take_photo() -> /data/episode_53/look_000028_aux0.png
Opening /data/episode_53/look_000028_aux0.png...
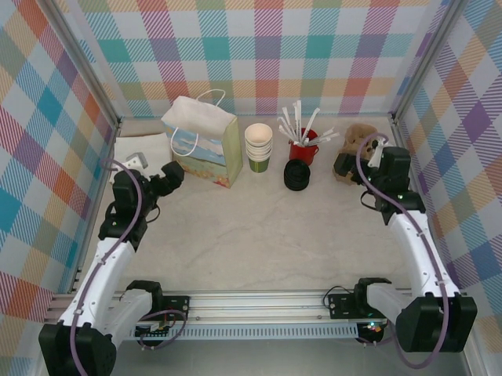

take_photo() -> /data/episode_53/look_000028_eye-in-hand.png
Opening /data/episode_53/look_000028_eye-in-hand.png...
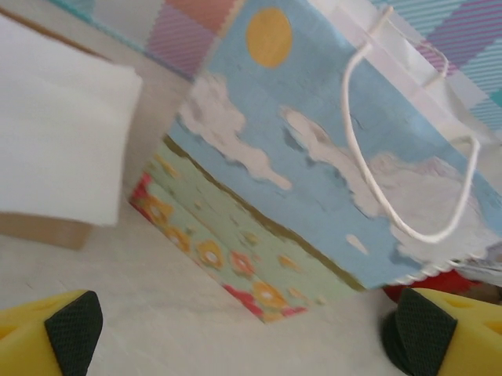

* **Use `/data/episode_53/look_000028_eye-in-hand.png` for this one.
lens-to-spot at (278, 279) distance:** 295 millimeters
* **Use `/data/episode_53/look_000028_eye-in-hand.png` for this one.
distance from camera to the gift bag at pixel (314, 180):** 208 millimeters
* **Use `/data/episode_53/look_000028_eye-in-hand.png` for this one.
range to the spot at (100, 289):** 279 millimeters
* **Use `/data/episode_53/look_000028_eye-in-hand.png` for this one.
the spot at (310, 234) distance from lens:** 240 millimeters
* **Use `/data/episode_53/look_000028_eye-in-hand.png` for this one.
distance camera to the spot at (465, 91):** 518 millimeters
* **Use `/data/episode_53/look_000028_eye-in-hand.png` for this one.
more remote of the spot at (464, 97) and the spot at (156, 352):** the spot at (464, 97)
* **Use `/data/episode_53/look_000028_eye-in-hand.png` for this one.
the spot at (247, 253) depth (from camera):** 291 millimeters
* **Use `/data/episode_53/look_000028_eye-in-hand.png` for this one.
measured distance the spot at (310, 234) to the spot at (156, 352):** 177 millimeters
